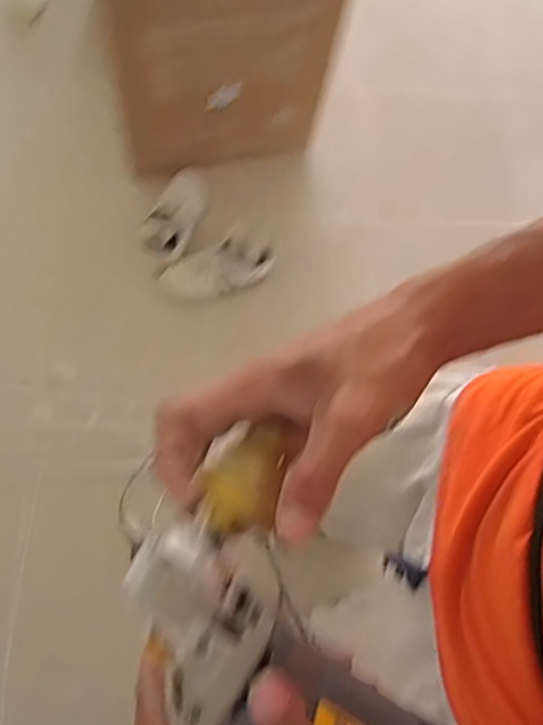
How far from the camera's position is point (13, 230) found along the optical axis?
69.05 inches

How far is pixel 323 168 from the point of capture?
1.822m

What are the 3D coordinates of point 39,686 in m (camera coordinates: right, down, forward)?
(-0.499, 0.693, 1.329)

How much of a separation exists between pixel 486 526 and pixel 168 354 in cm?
120.2

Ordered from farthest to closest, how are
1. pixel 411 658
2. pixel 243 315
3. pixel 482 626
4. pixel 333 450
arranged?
pixel 243 315 > pixel 411 658 > pixel 482 626 > pixel 333 450

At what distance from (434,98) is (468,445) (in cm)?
177.4

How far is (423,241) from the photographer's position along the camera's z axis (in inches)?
66.59

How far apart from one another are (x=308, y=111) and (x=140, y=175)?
485 millimetres

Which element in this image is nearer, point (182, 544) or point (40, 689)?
point (182, 544)

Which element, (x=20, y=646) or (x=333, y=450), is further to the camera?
(x=20, y=646)

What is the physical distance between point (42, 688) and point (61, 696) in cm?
4.5

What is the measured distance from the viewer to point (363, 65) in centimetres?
192.3

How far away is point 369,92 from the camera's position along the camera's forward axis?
6.575 ft

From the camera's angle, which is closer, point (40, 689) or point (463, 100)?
point (40, 689)

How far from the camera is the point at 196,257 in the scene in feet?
5.138

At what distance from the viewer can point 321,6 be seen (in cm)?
140.2

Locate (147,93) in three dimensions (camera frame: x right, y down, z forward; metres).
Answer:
(-0.290, -0.623, 1.463)

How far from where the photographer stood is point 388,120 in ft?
6.873

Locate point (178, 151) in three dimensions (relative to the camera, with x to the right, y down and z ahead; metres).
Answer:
(-0.247, -0.552, 1.657)

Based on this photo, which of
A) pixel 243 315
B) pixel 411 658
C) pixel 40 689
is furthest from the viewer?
pixel 243 315

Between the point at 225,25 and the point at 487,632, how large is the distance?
128.6 centimetres

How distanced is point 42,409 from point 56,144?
0.821 metres

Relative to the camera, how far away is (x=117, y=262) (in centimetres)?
160.8
